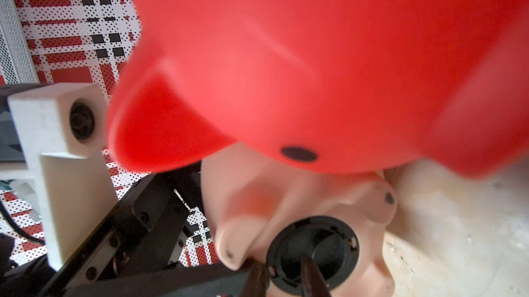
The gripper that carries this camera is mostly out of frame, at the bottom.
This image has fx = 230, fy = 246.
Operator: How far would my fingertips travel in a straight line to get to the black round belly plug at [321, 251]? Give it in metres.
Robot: 0.023
